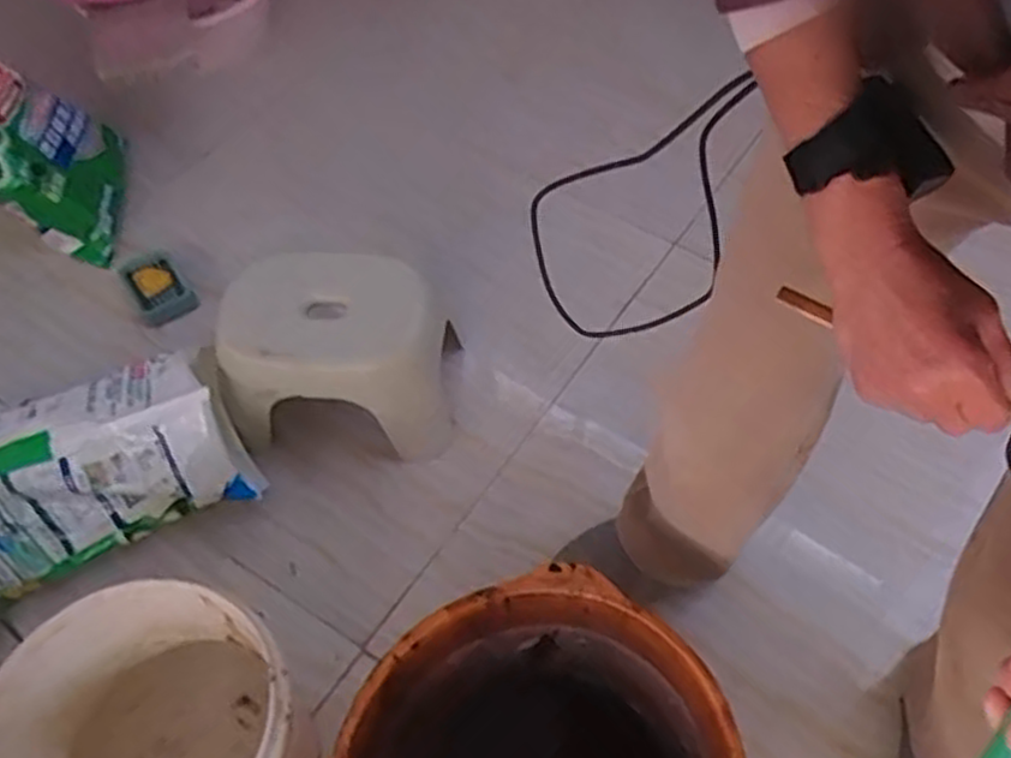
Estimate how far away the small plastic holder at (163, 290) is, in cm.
132.9
